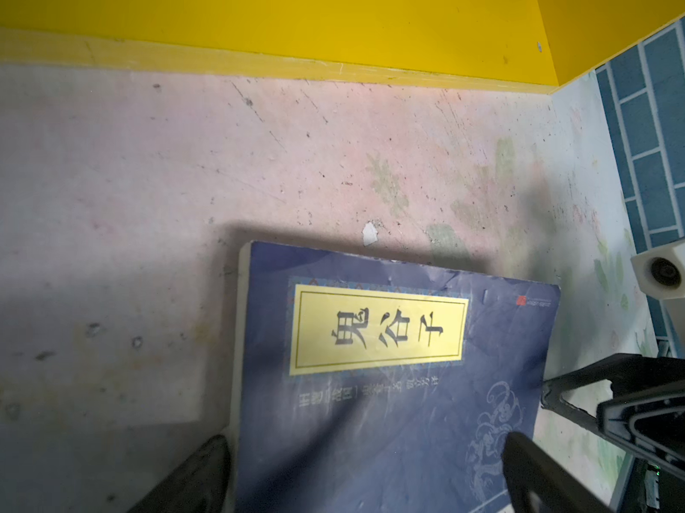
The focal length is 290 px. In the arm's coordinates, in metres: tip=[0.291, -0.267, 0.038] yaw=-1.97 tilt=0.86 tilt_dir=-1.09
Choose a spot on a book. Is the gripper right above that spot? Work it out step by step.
Book: pixel (388, 375)
Where the gripper would land: (346, 439)
Offset right in the picture ≈ 0.018 m
Offset up in the picture ≈ 0.019 m
Picture right, in the arm's axes = (cos(yaw), sin(yaw)) = (cos(-1.97), sin(-1.97)) = (-0.389, -0.921)
Picture up, in the arm's axes = (-sin(yaw), cos(yaw)) = (0.921, -0.389)
Move = offset right * picture right + offset up * picture up = 0.018 * (-0.389, -0.921) + 0.019 * (0.921, -0.389) = (0.010, -0.024) m
New position = tip + move = (0.291, -0.267) + (0.010, -0.024) = (0.301, -0.291) m
Length of the move = sqrt(0.010^2 + (-0.024)^2) = 0.026 m
Lined up (within 0.02 m)? 0.026 >= 0.02, so no
